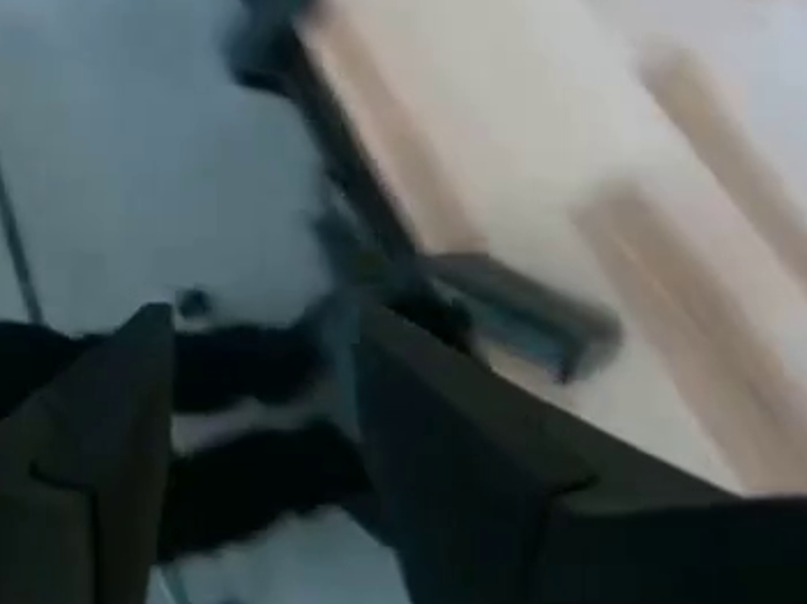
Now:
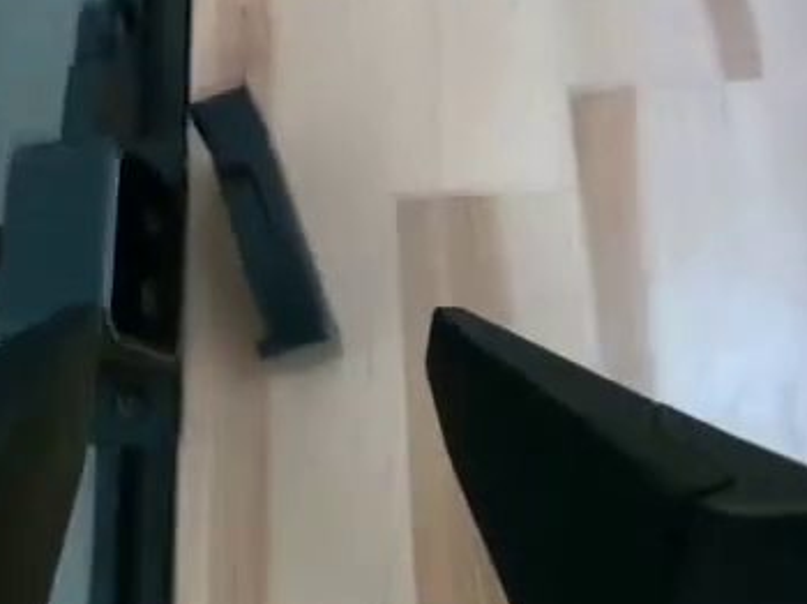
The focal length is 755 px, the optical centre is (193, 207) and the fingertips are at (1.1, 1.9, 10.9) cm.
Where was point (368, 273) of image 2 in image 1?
[585, 276]
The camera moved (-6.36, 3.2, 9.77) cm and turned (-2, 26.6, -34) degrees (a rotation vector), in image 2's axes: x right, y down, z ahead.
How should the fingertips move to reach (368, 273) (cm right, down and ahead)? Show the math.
Match in image 1: (585, 276)
Lens distortion: small
Without the rotation = (585, 276) rotated by (2, -26.6, 34) degrees = (137, 335)
Disparity in x = 137 - 368 = -231 px
Pixels from centre = 137 - 193 = -56 px
Depth = (focal length * move right - pixels from centre * move ahead) / disparity = (755 * (-6.36) - (-56) * 9.77) / (-231) = (-4801.8 - (-547.12)) / (-231) = -4254.68 / (-231) = 18.4 cm
Right of the camera = (x - centre x) * depth / focal length = (368 - 193) * 18.4 / 755 = 4.3 cm
Down from the camera = (y - centre y) * depth / focal length = (273 - 207) * 18.4 / 755 = 1.6 cm
From the fingertips = (right, down, depth) - fingertips = (4.3, 1.6, 18.4) - (1.1, 1.9, 10.9) = (3.2, -0.3, 7.5) cm
Is that point where the fingertips would close? no
